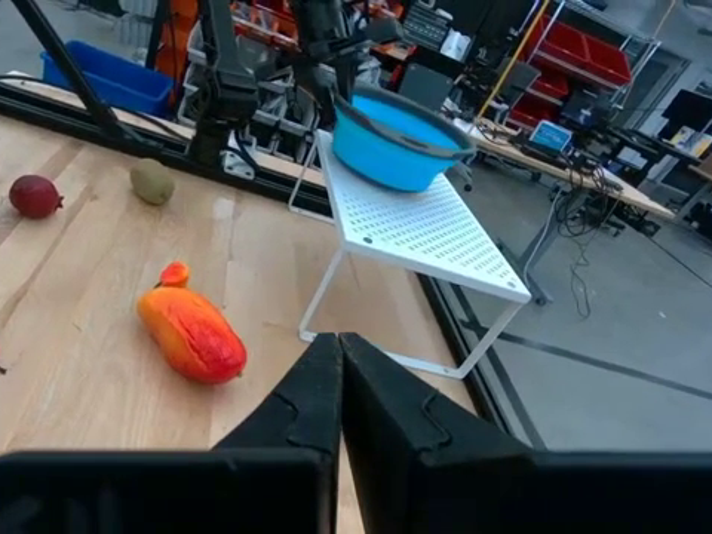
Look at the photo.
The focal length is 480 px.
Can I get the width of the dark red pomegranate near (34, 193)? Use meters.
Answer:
Around 0.045 m.
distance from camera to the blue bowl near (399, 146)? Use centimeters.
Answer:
Around 53.3 cm.
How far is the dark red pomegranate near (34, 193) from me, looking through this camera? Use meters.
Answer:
Around 0.516 m.
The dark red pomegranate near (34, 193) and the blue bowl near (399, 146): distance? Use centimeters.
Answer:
Around 40.1 cm.
